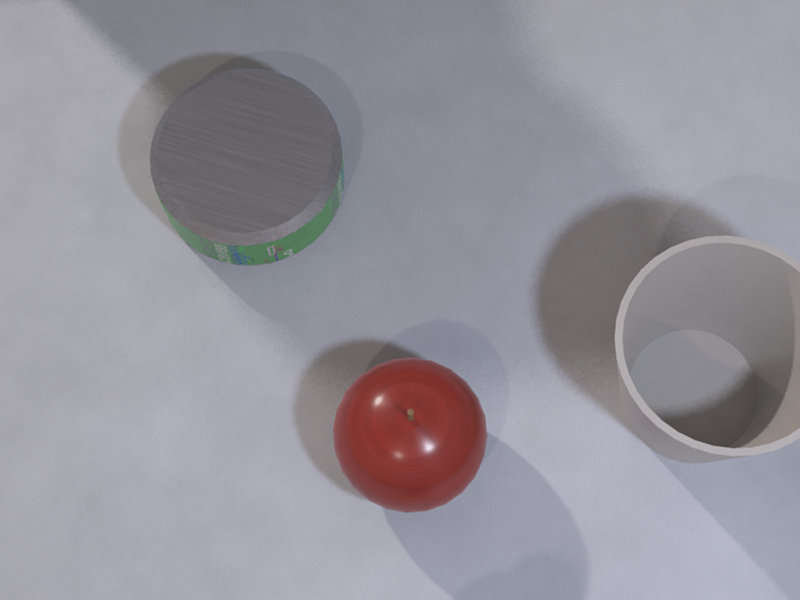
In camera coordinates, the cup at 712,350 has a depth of 634mm.
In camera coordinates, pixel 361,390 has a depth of 581mm.
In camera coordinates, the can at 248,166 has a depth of 628mm.
